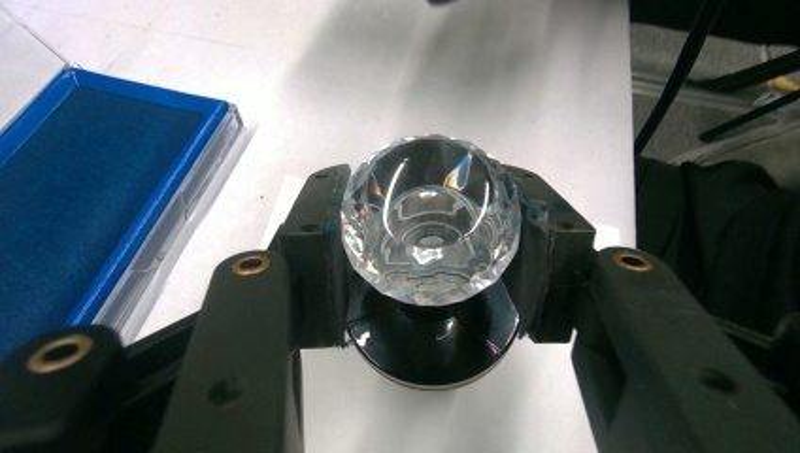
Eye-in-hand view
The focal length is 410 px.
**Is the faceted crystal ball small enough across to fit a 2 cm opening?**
No.

